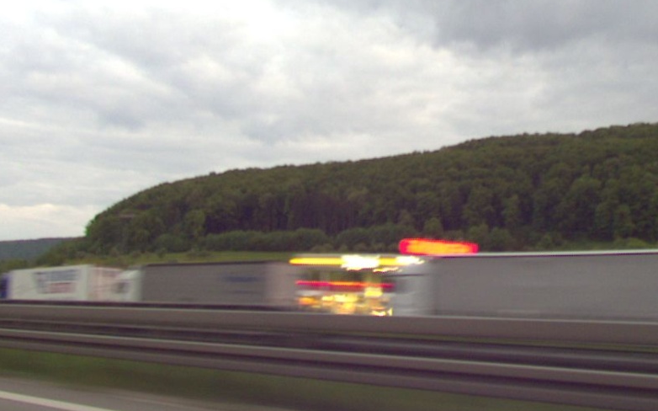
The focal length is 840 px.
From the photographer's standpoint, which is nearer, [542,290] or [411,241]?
[542,290]

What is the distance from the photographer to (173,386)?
12008mm

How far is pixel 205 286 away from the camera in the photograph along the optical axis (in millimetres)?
52127

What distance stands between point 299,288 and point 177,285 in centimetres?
931

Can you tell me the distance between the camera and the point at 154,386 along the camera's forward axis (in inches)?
469

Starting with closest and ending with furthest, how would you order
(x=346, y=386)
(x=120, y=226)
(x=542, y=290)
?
(x=346, y=386), (x=542, y=290), (x=120, y=226)

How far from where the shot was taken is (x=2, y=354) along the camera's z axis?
15.7m

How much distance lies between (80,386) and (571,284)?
2638 cm

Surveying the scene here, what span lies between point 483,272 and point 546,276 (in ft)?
10.7

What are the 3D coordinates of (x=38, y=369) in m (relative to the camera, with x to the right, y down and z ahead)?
(-4.83, 2.67, 14.05)

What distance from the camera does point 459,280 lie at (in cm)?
3875

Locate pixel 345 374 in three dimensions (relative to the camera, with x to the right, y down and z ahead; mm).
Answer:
(181, 1764, 8943)

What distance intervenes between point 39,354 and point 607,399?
1229cm

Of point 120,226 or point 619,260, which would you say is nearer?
point 619,260

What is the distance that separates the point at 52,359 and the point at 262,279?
33963 mm

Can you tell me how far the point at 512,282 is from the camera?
120 feet

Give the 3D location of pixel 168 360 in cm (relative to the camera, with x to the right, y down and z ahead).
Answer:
(-212, 200, 1114)

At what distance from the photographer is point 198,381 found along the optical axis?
1153 centimetres

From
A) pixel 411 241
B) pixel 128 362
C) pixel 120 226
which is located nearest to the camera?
pixel 128 362

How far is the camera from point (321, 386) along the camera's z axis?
1088 centimetres

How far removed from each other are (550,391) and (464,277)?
104 feet

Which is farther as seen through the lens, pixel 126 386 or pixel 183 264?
pixel 183 264

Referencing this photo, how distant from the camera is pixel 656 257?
1263 inches
